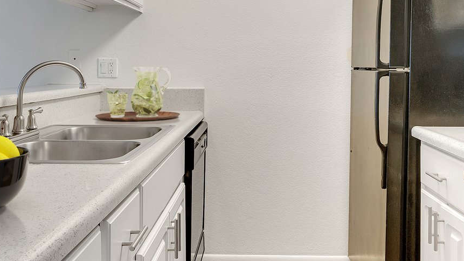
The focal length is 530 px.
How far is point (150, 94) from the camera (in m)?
2.693
